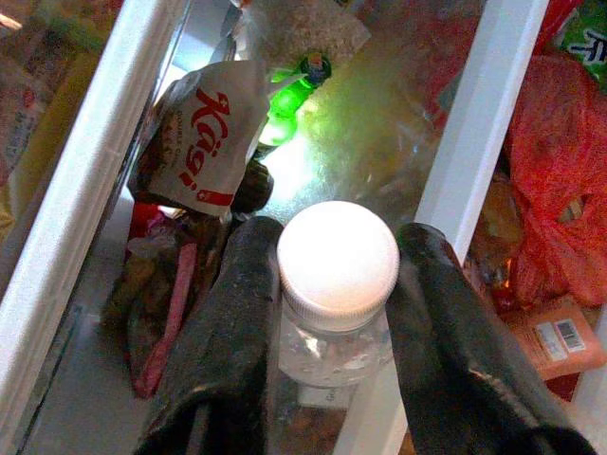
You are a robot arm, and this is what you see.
Ignore everything else; how wide is the white cap? A rough figure will do.

~3 centimetres

What's the distance to the white cap from the camera position? A rough figure will do.

~9 centimetres

